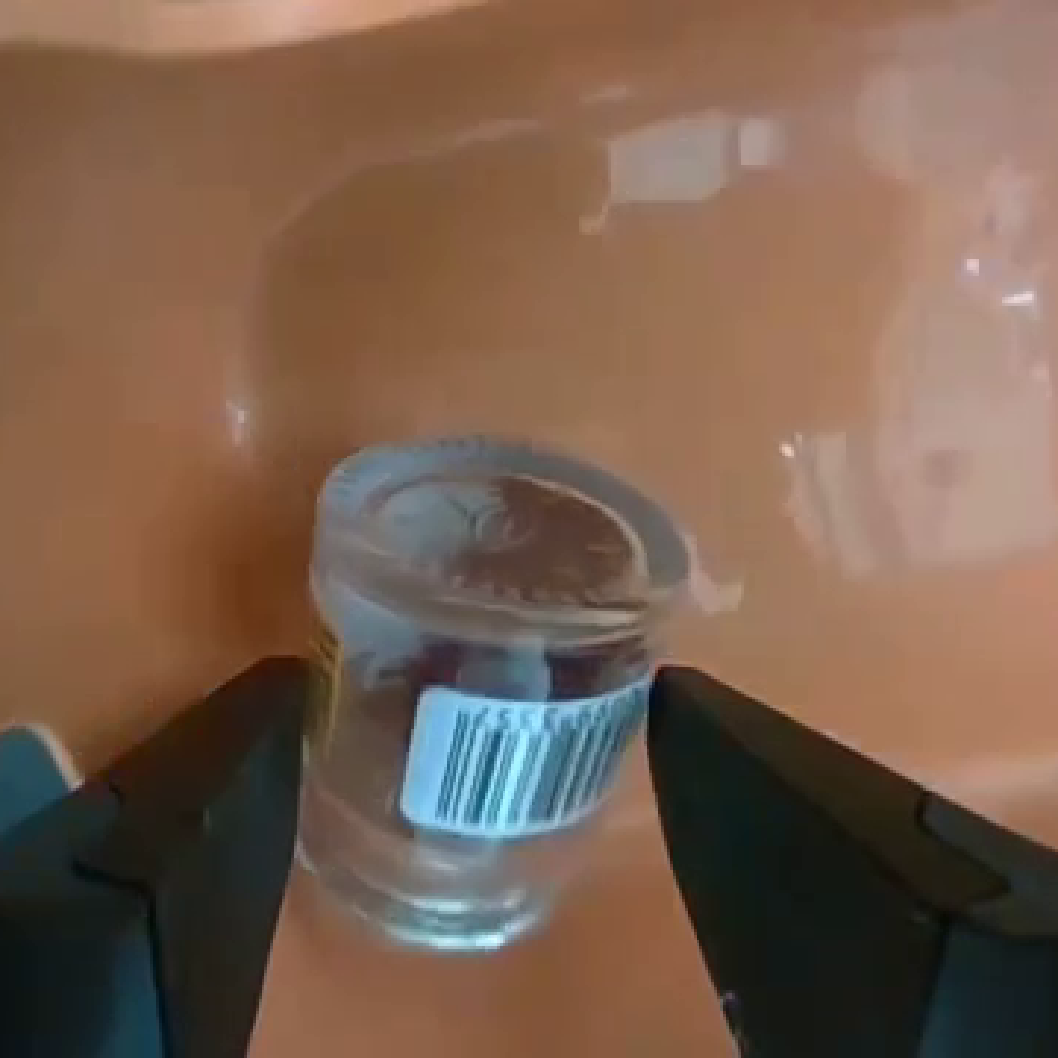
### The jar seen at (477, 692): how wide? (Unit: cm) Answer in a sentence.
The estimated width of the jar seen at (477, 692) is 3.4 cm.

### how long is the jar seen at (477, 692)
(Unit: cm) Answer in a sentence.
In real life, the jar seen at (477, 692) is about 5.9 cm long.

### I'd like the distance from the camera to the jar seen at (477, 692). (Unit: cm) Answer in a sentence.
From where the picture was taken, the jar seen at (477, 692) is about 9.1 cm away.

